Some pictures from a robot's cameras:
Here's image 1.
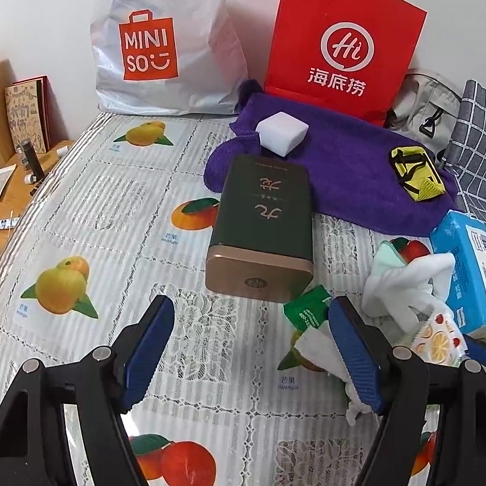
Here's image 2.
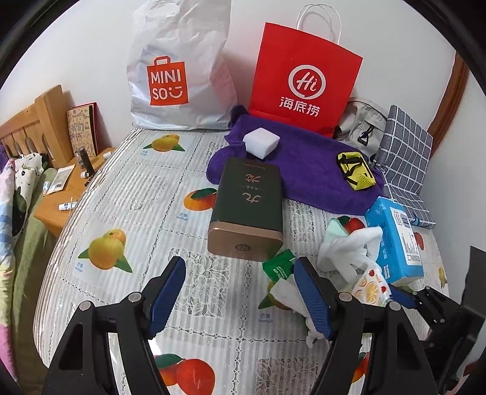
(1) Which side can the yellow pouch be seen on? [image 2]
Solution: right
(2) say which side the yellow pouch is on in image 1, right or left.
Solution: right
